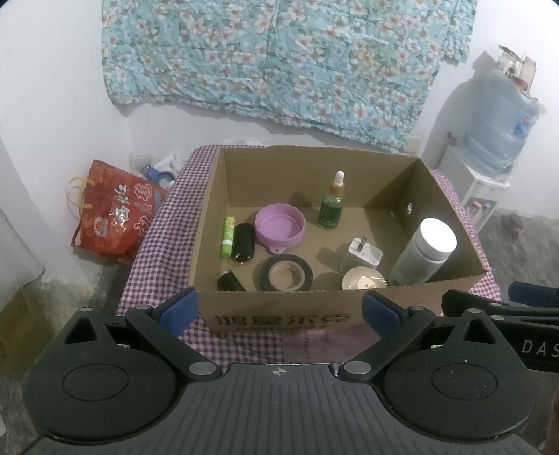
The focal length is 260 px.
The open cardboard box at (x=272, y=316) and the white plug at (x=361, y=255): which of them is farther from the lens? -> The white plug is more distant.
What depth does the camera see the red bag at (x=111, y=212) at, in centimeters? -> Roughly 64.4 cm from the viewpoint.
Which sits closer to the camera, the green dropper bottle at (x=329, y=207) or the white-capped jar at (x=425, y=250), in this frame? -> The closer one is the white-capped jar.
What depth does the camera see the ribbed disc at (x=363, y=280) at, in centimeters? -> Around 28.8 cm.
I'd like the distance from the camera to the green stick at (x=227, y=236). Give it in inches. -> 14.1 in from the camera.
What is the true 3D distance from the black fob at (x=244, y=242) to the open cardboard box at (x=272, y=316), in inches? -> 5.4 in or so.
